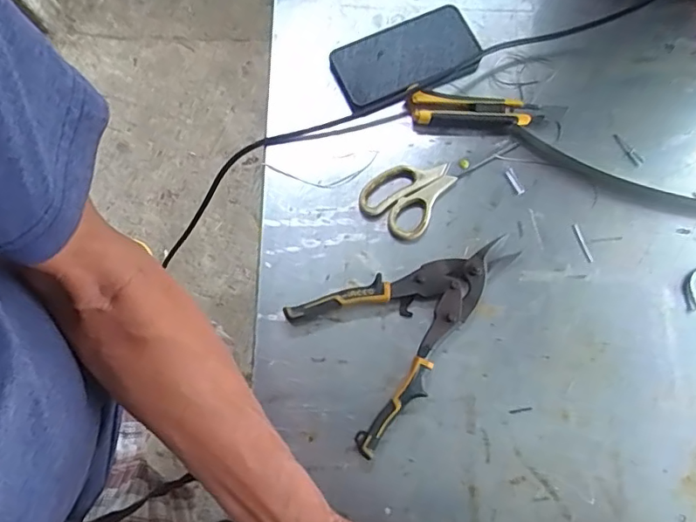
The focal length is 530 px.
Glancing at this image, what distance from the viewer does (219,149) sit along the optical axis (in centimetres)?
143.0

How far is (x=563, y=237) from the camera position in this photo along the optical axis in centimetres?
56.7

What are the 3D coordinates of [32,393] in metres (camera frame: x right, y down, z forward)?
(-0.177, 0.074, 0.301)

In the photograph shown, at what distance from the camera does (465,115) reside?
1.931ft

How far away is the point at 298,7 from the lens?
2.091ft

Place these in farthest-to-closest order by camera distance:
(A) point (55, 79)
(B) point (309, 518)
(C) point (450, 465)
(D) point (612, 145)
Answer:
(D) point (612, 145) → (C) point (450, 465) → (B) point (309, 518) → (A) point (55, 79)

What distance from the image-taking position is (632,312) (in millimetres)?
545

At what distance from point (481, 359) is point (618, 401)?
0.456ft

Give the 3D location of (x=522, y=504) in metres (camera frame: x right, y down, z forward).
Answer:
(0.163, 0.227, 0.499)

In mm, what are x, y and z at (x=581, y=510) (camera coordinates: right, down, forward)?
(217, 232, 497)

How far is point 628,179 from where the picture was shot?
0.580 m

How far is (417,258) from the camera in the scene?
559 millimetres

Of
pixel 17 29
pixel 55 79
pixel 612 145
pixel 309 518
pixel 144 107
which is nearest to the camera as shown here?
pixel 17 29

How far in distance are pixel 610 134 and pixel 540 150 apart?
9.5 centimetres

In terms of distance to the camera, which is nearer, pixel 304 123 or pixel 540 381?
pixel 540 381

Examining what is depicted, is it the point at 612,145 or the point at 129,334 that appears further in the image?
the point at 612,145

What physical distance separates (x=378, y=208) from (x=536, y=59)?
26.7 cm

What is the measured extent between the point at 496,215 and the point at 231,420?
13.99 inches

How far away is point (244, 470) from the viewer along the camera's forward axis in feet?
1.137

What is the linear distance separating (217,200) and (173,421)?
1093mm

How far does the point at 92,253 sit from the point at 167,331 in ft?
0.229

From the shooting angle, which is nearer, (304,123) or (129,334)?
(129,334)

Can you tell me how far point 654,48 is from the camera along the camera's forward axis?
633 millimetres
